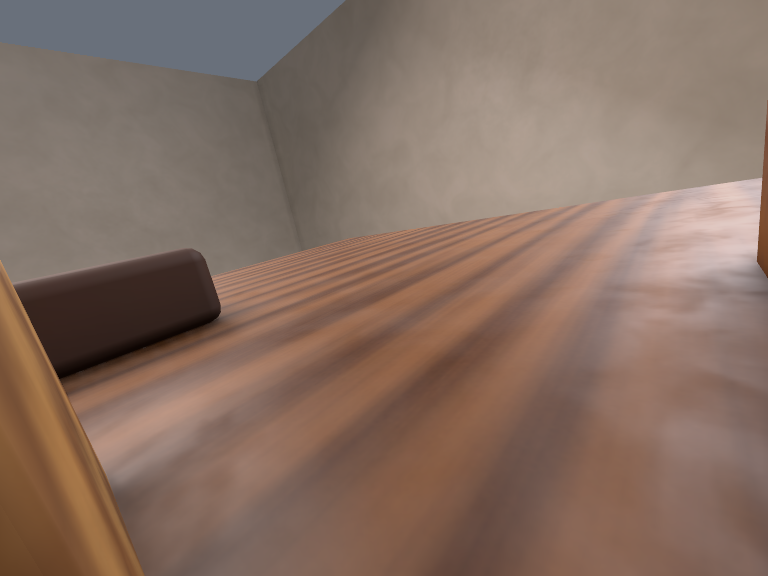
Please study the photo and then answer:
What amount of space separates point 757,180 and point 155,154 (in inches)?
175.74

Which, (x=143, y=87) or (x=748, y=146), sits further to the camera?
(x=143, y=87)

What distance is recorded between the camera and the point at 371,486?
0.070 meters

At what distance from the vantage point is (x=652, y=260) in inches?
6.97

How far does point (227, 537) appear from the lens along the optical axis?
0.213 ft

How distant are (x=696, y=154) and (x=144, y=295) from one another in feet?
8.995

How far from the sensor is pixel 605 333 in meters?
0.112

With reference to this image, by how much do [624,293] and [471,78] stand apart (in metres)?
3.013

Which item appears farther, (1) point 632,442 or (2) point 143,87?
(2) point 143,87

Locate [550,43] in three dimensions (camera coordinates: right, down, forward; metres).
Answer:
(1.130, -1.659, 2.183)

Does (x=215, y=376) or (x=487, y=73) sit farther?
(x=487, y=73)

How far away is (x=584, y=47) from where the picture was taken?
2.078 m

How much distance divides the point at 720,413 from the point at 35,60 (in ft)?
15.271

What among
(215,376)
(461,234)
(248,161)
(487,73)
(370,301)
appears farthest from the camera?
(248,161)

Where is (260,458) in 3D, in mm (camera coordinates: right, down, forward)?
(-33, 46, 86)

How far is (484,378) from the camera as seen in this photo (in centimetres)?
10.1

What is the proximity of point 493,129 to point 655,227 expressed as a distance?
2717 mm

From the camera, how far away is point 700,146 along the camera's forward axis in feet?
6.178

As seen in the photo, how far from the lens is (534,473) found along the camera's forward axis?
0.212 ft

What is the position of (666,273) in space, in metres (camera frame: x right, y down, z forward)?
(0.135, -0.007, 0.154)

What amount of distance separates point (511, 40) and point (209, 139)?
340.9 centimetres

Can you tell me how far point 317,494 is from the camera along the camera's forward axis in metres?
0.071

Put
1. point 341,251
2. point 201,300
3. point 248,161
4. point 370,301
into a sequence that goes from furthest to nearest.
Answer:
point 248,161 > point 341,251 > point 201,300 > point 370,301
